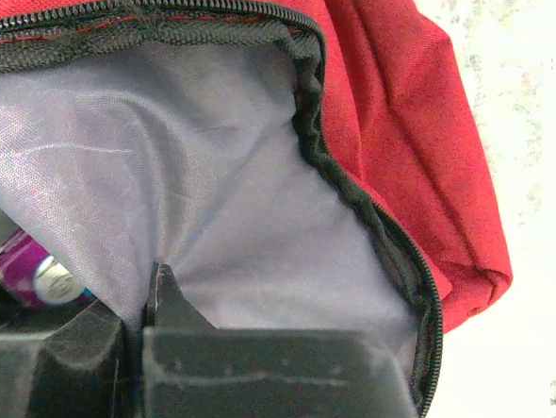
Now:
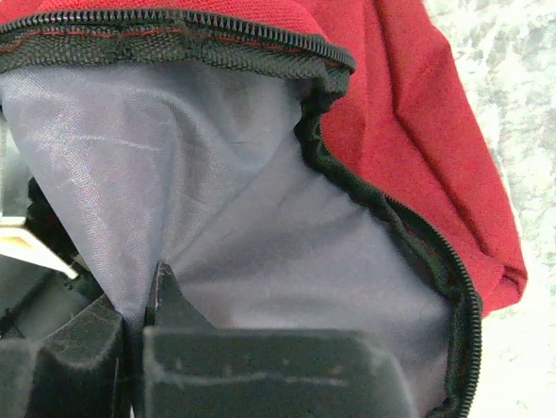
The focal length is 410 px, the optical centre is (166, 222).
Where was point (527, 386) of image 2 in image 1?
[497, 337]
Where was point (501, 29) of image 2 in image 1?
out of view
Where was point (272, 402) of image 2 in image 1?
on the gripper
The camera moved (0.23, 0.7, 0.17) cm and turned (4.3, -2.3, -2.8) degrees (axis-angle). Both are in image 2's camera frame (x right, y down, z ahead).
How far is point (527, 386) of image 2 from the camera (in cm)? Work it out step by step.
In image 1: (497, 337)
Lens distortion: small
With the camera's turn undone = (497, 337) rotated by (-4.3, 2.3, 2.8) degrees = (527, 393)
Parallax in y = 393 - 386 = 7 px, too small to triangulate
Depth by eye: about 33.3 cm
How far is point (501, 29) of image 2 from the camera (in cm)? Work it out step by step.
In image 1: out of view, so can't triangulate
Depth by eye: about 30.0 cm
